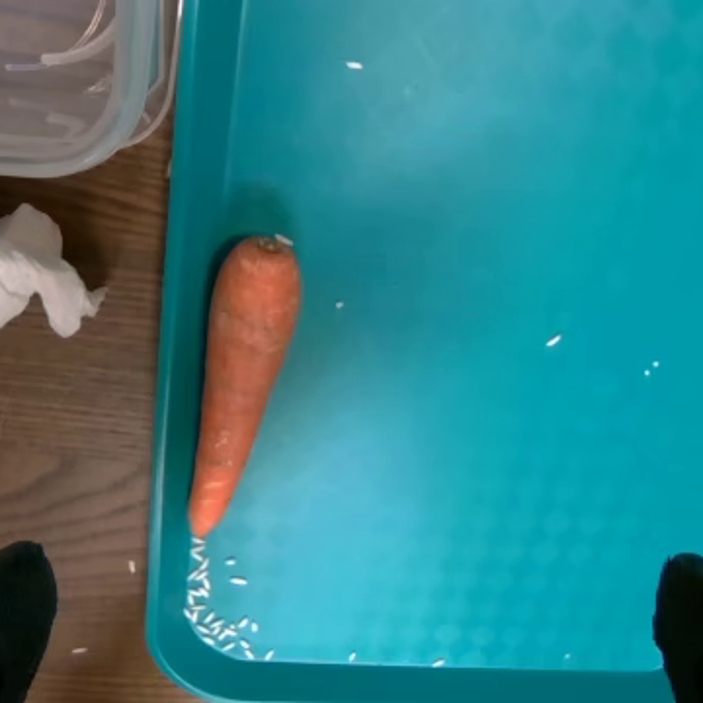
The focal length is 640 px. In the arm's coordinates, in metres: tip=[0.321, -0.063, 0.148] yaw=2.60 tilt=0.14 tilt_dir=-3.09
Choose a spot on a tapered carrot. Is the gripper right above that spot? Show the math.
Tapered carrot: at (258, 293)
Going straight down, the gripper lands at: (306, 292)
Gap right in the picture ≈ -0.016 m
Gap up in the picture ≈ 0.008 m
Picture right, in the arm's axes = (cos(yaw), sin(yaw)) = (cos(2.60), sin(2.60)) = (-0.857, 0.516)
Picture up, in the arm's axes = (-sin(yaw), cos(yaw)) = (-0.516, -0.857)
Move = gap right * picture right + gap up * picture up = -0.016 * (-0.857, 0.516) + 0.008 * (-0.516, -0.857) = (0.010, -0.015) m
Target = tip + move = (0.321, -0.063) + (0.010, -0.015) = (0.331, -0.078) m
Distance to move = sqrt(0.010^2 + (-0.015)^2) = 0.018 m
Lined up (within 0.02 m)? 0.018 < 0.02, so yes
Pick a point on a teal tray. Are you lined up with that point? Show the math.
Teal tray: at (578, 184)
Going straight down, the gripper lands at: (306, 292)
Gap right in the picture ≈ 0.099 m
Gap up in the picture ≈ 0.039 m
Picture right, in the arm's axes = (cos(yaw), sin(yaw)) = (cos(2.60), sin(2.60)) = (-0.857, 0.516)
Picture up, in the arm's axes = (-sin(yaw), cos(yaw)) = (-0.516, -0.857)
Move = gap right * picture right + gap up * picture up = 0.099 * (-0.857, 0.516) + 0.039 * (-0.516, -0.857) = (-0.105, 0.018) m
Target = tip + move = (0.321, -0.063) + (-0.105, 0.018) = (0.216, -0.045) m
Distance to move = sqrt((-0.105)^2 + 0.018^2) = 0.107 m
Lined up (within 0.02 m)? 0.107 >= 0.02, so no
